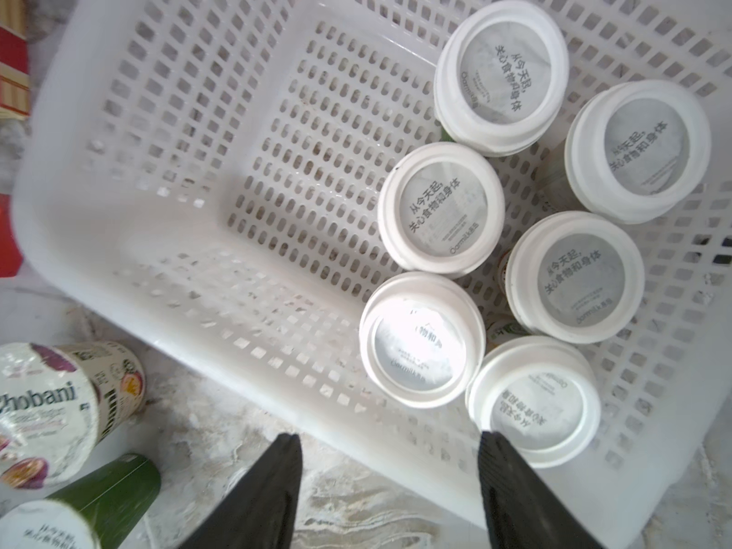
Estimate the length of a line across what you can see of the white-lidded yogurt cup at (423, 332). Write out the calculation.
Physical size ≈ 6.9 cm
Endpoints: (386, 392), (455, 284)
Size in the image = √((455 - 386)² + (392 - 284)²) = 128 px
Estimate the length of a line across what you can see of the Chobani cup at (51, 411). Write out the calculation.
Physical size ≈ 8.7 cm
Endpoints: (51, 346), (53, 483)
Size in the image = √((53 - 51)² + (483 - 346)²) = 137 px
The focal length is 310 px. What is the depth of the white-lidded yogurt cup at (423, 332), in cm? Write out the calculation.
Depth = focal length × physical size / size in the image = 310 × 6.9 / 128 = 16.7 cm
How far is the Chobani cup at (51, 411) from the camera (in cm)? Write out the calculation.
Depth = focal length × physical size / size in the image = 310 × 8.7 / 137 = 19.7 cm
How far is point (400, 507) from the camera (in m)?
0.264
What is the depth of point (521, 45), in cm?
15.7
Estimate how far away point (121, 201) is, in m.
0.180
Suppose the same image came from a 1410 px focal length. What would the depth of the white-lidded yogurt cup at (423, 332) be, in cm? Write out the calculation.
Depth = focal length × physical size / size in the image = 1410 × 6.9 / 128 = 76.0 cm
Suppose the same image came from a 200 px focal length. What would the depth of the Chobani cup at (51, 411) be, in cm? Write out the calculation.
Depth = focal length × physical size / size in the image = 200 × 8.7 / 137 = 12.7 cm
